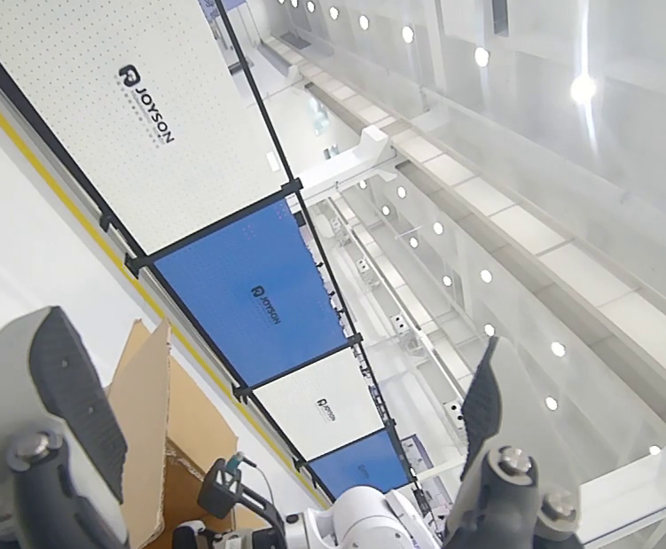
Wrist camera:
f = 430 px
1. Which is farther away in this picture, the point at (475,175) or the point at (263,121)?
the point at (475,175)
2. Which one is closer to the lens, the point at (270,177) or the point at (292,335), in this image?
the point at (270,177)
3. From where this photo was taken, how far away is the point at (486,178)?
approximately 7.85 meters
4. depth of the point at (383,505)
approximately 0.46 meters
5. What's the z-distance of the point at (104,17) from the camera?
approximately 1.88 meters
